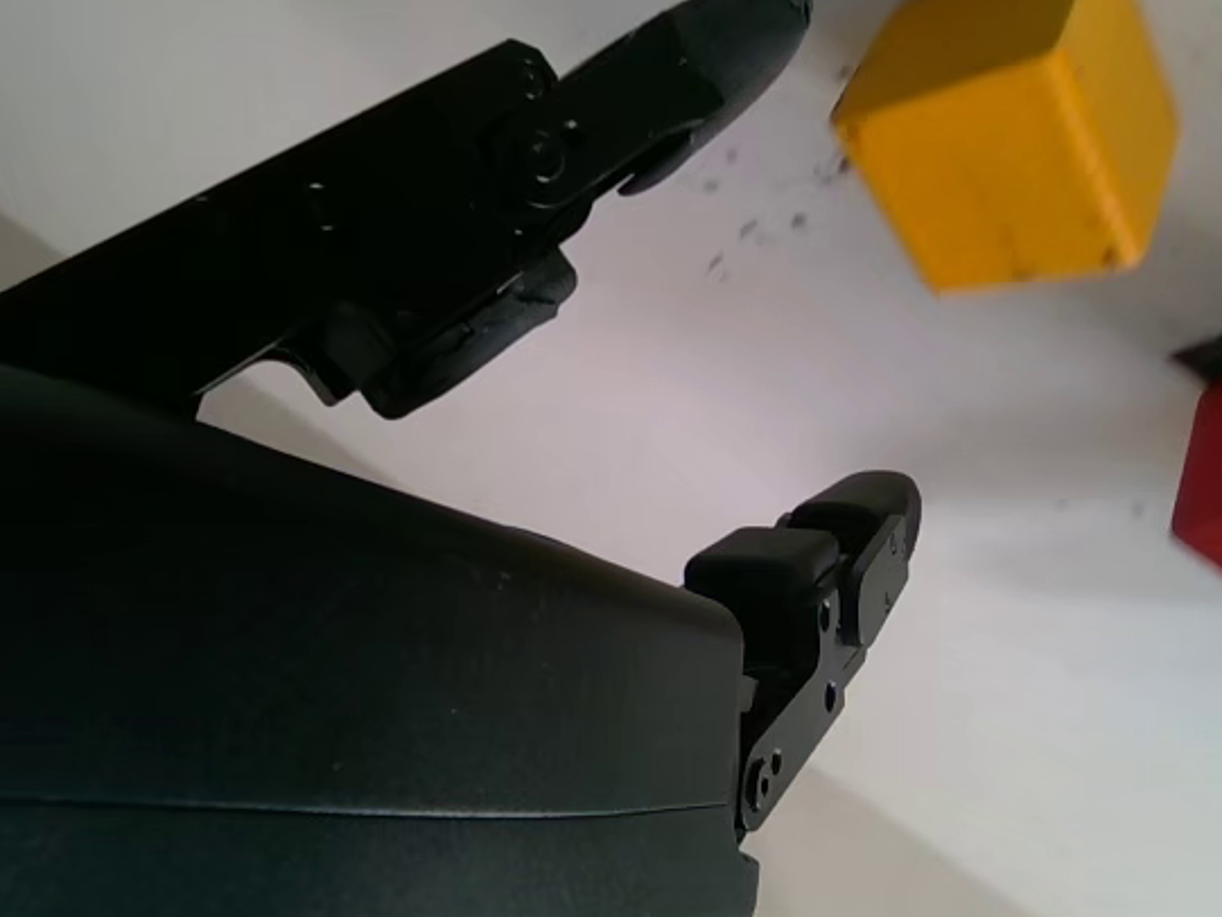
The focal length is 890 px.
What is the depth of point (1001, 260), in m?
0.182
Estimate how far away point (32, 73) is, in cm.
44.1
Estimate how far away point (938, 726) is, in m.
0.538
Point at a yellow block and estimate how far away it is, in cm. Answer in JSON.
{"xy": [1004, 118], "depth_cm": 15.7}
